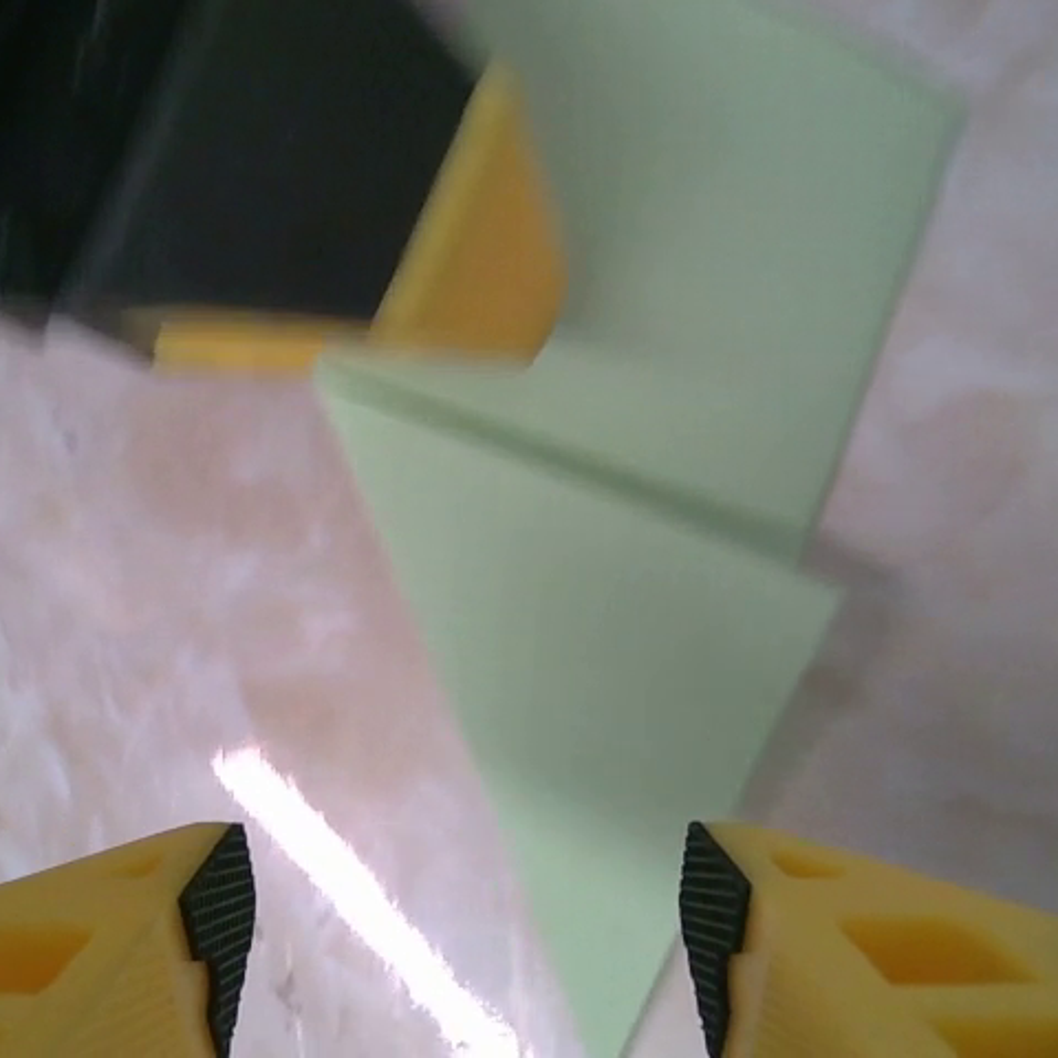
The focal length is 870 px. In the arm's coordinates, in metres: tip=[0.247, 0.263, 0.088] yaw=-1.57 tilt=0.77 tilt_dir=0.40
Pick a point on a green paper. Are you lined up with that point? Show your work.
Green paper: pixel (618, 651)
Where the gripper would land if lowered straight down: (615, 818)
Gap right in the image: about 0.002 m
Gap up in the image: about 0.032 m
Image right, in the arm's axes = (cos(yaw), sin(yaw)) = (cos(-1.57), sin(-1.57)) = (0.001, -1.000)
Image up, in the arm's axes = (-sin(yaw), cos(yaw)) = (1.000, 0.001)
Move = gap right * image right + gap up * image up = 0.002 * (0.001, -1.000) + 0.032 * (1.000, 0.001) = (0.032, -0.002) m
New position = tip + move = (0.247, 0.263) + (0.032, -0.002) = (0.279, 0.261) m
Distance to move = sqrt(0.032^2 + (-0.002)^2) = 0.032 m
Lined up (within 0.02 m)? 0.032 >= 0.02, so no
